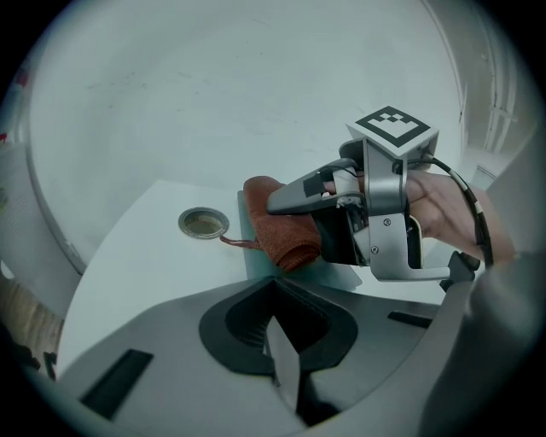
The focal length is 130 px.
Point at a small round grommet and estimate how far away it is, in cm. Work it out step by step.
Location: (205, 224)
Edges: (178, 223), (229, 223)
Size in pixels = 229 - 178 = 51 px
Real size ≈ 7.1 cm
Depth = focal length × real size / size in pixels = 130 × 7.1 / 51 = 18.1 cm
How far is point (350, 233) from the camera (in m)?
0.13
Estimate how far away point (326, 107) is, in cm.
23.7
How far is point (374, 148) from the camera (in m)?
0.08
